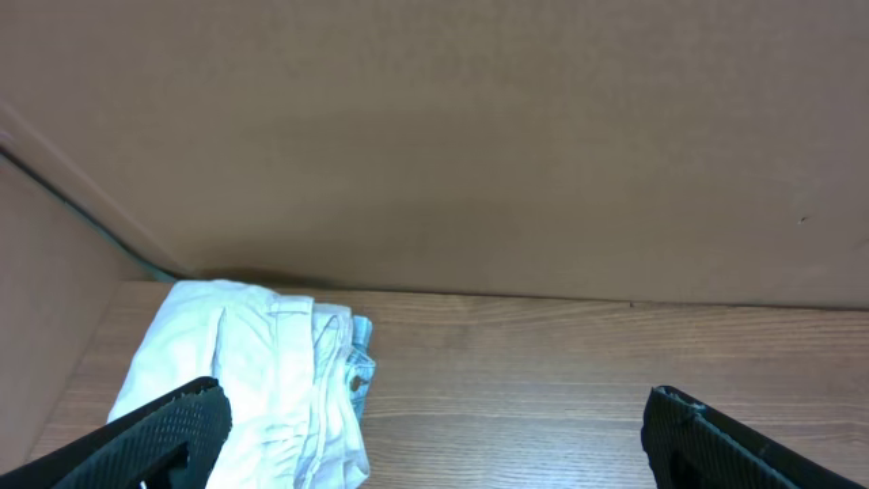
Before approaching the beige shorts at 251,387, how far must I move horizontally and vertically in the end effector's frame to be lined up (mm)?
198 to the left / 271 down
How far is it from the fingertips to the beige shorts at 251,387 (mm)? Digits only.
439
